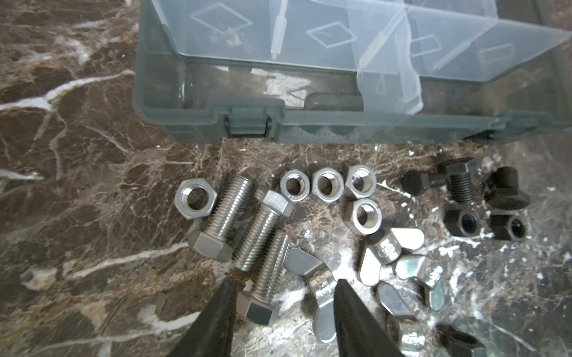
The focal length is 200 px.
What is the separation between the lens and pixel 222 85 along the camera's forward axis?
152 millimetres

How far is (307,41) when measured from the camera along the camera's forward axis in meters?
0.14

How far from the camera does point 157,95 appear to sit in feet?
0.36

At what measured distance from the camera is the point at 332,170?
14.7cm

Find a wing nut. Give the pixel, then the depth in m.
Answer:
[320, 291], 0.127 m

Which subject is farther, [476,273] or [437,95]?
[437,95]

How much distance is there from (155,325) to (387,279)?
0.16 meters

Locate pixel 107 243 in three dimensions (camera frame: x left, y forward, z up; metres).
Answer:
(0.110, 0.125, -0.038)

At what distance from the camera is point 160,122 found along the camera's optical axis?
0.10m

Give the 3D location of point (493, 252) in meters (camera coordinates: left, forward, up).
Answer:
(-0.182, 0.174, -0.060)

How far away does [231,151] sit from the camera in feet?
0.49

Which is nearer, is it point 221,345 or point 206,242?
point 221,345

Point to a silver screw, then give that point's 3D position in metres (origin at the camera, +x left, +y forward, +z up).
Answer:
(267, 278), at (0.011, 0.125, -0.058)

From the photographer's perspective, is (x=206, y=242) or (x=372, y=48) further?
(x=372, y=48)

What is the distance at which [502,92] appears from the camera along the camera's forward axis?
191 millimetres

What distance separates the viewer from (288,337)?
134 millimetres

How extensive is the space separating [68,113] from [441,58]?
281 millimetres

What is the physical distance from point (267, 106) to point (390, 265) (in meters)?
0.14

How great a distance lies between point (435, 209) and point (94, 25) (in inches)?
11.70
